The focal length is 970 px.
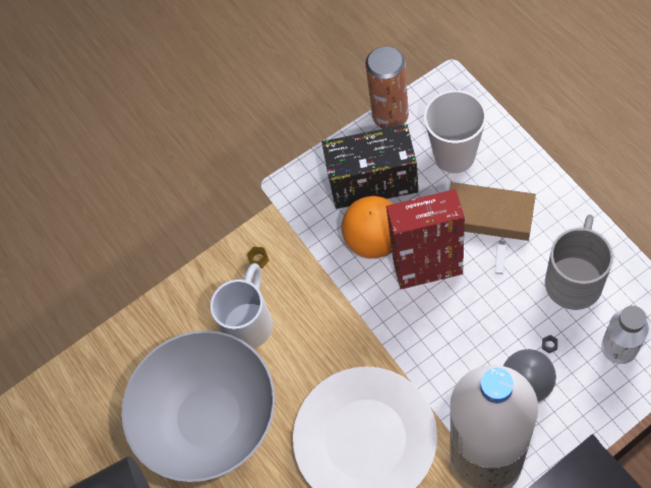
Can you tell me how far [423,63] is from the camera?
2393 millimetres

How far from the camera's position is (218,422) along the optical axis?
1.238 metres

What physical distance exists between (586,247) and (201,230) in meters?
1.194

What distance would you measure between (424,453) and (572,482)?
36.2cm

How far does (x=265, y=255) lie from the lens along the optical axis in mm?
1322

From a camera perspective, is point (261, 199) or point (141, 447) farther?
point (261, 199)

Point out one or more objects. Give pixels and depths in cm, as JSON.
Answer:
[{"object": "box", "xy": [371, 165], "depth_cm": 128.3}, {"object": "bottle", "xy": [625, 334], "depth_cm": 114.2}, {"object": "can", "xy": [388, 86], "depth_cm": 130.0}]

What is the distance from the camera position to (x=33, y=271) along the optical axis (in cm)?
226.5

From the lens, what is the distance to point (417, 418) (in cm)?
120.2

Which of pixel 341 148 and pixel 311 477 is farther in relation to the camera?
pixel 341 148

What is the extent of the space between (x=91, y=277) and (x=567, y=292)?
4.363ft

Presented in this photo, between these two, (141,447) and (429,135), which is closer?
(141,447)

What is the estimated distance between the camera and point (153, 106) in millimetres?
2429

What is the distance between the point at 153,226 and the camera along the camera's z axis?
2.281 meters

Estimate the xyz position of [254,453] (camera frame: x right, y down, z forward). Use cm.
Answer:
(-8.8, 26.2, 121.9)

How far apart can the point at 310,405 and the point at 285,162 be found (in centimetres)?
116.6

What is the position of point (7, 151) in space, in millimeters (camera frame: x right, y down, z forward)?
(-780, -226, 2419)

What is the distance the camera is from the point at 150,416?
4.044 feet
